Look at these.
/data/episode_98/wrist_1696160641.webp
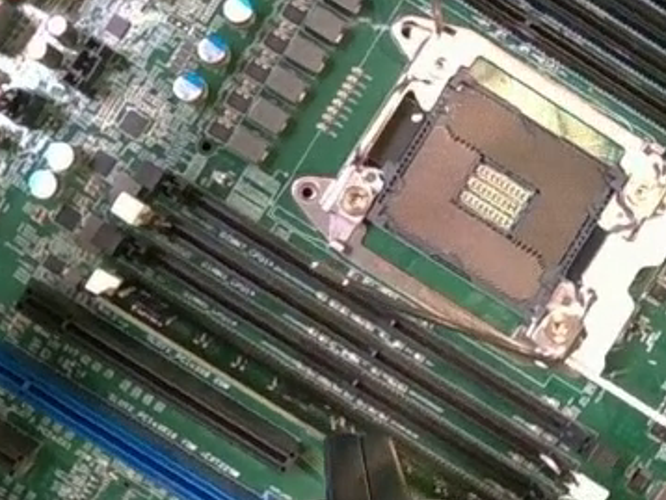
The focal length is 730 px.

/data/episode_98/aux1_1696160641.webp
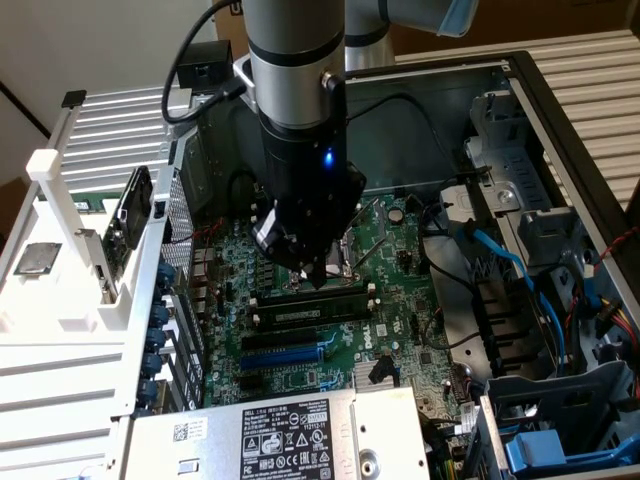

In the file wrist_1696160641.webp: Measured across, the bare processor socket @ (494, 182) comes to 5.8 cm.
